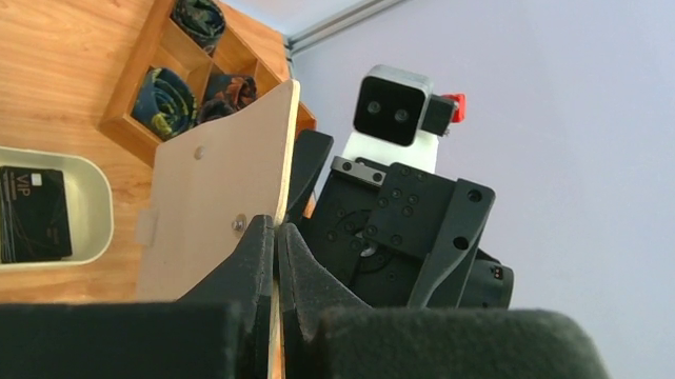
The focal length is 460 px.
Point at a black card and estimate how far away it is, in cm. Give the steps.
Position in the image: (35, 237)
Edges: (32, 168), (37, 260)
Size in pixels = sqrt((37 - 32)^2 + (260 - 168)^2) = 92 px
Physical size: about 8.6 cm
Depth = focal length * physical size / size in pixels = 460 * 8.6 / 92 = 43.0 cm
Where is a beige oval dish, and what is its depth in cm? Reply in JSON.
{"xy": [87, 190], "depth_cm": 45.7}
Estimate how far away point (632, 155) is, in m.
0.651
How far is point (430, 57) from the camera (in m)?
0.829
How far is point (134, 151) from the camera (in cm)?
53.2
